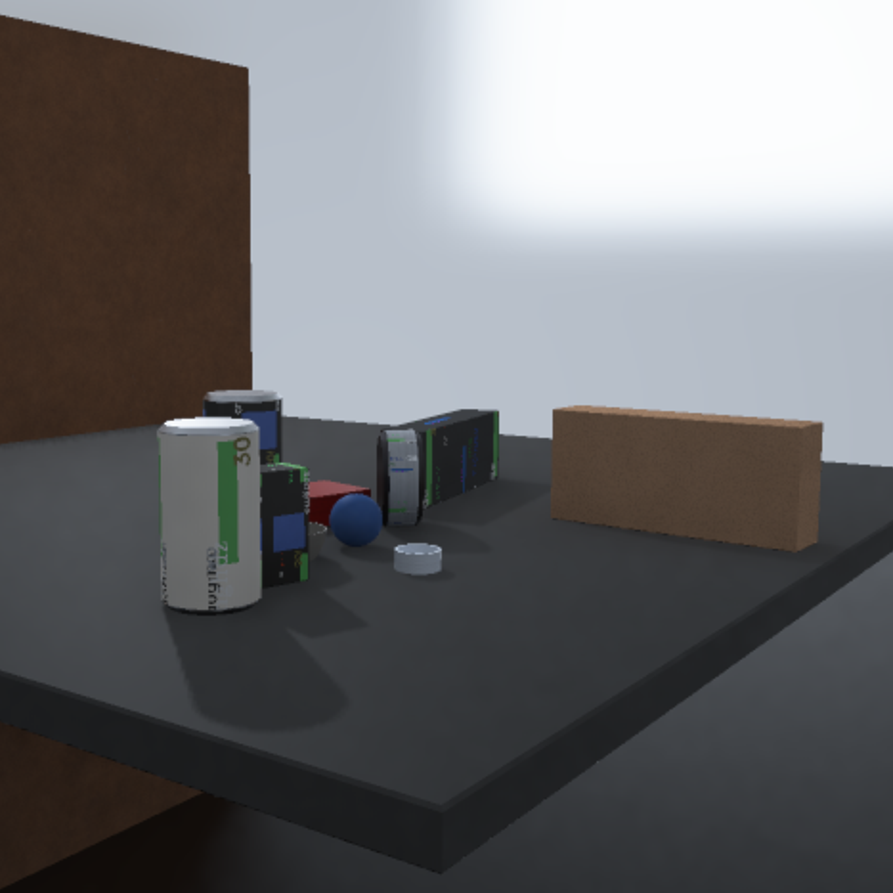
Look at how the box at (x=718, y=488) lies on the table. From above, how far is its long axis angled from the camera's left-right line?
35°.
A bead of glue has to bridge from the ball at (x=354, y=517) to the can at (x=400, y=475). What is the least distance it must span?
0.032m.
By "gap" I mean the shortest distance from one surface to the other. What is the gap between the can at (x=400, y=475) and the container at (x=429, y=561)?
0.108m.
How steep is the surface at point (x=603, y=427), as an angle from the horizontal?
90°.
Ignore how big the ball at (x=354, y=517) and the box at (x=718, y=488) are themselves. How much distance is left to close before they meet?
0.192m.
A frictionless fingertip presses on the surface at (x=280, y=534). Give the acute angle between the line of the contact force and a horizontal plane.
0°.
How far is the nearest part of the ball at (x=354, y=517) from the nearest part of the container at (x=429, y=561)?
0.053m.
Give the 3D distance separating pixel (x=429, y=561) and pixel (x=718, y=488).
0.273m.
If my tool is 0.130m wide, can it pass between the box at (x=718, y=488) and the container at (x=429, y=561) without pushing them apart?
Yes.
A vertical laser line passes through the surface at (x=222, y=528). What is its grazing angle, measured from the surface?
0°.
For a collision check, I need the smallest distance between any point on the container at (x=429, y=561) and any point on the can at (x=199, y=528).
0.124m.
